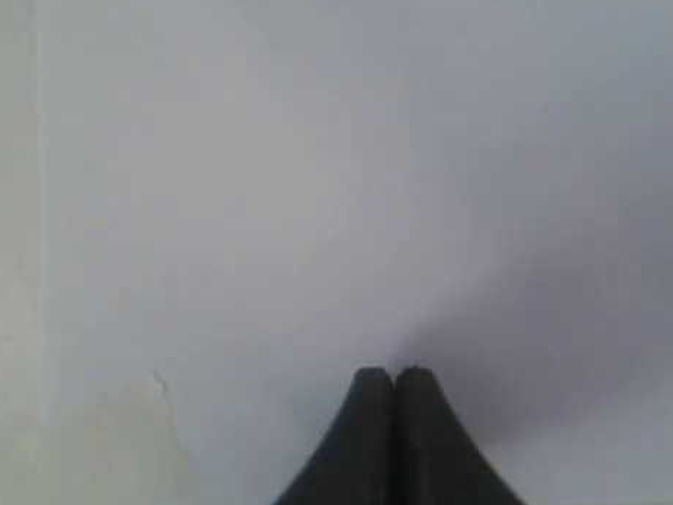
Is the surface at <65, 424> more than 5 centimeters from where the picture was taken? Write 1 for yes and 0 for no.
1
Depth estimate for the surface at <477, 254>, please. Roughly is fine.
13 centimeters
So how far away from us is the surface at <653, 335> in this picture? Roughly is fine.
13 centimeters
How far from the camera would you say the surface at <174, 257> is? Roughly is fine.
13 centimeters
